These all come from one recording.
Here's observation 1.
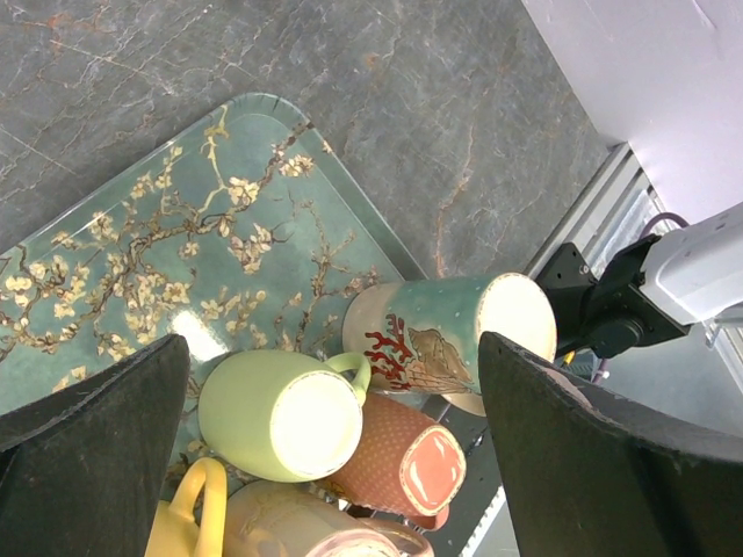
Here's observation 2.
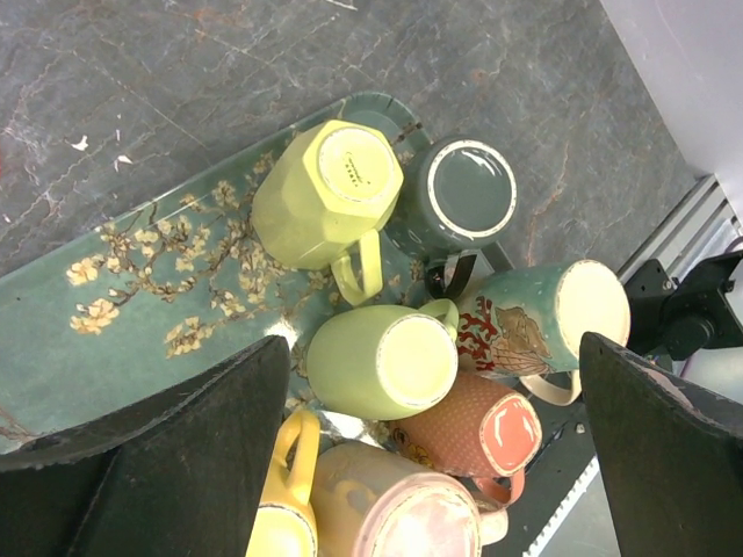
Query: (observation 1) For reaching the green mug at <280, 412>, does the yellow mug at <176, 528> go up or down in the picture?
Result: up
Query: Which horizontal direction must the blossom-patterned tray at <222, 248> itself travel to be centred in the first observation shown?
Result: right
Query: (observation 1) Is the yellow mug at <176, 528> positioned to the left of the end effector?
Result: yes
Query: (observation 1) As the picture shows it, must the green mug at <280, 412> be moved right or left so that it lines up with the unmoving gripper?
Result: right
